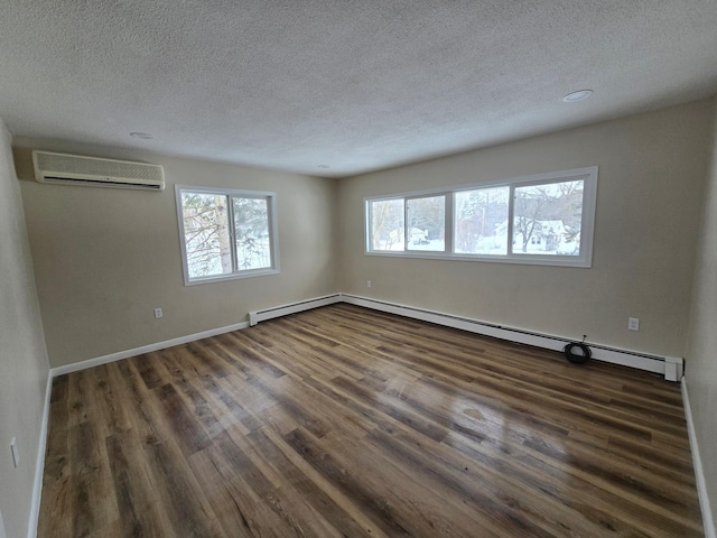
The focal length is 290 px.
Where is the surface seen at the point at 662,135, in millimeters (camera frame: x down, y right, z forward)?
(-1174, 2667, 2523)

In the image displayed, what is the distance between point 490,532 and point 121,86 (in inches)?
131

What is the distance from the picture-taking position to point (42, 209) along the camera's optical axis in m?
2.86

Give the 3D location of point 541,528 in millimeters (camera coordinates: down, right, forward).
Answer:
(1229, 868, 1364)

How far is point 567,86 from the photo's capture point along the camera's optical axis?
207cm

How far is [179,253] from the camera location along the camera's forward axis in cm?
377

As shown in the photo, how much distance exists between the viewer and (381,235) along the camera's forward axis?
5152 mm

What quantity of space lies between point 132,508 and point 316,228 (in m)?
4.41

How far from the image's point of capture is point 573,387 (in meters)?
2.53

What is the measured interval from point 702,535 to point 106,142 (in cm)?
524

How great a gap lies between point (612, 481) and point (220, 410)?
105 inches

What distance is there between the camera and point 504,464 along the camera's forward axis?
1744 mm

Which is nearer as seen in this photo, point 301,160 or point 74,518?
point 74,518

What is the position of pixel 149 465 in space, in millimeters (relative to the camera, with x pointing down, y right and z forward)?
(1238, -1316, 1812)

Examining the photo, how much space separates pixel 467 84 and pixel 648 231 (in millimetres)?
2223

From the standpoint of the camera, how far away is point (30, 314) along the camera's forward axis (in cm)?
235

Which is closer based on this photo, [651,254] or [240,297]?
[651,254]

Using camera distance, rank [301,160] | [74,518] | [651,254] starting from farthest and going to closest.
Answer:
[301,160]
[651,254]
[74,518]

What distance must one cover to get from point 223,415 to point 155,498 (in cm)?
72

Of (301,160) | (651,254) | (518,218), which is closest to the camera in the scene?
(651,254)

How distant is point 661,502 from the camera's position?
4.82 ft

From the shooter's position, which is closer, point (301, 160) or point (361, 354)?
point (361, 354)

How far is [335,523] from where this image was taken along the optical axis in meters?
1.42
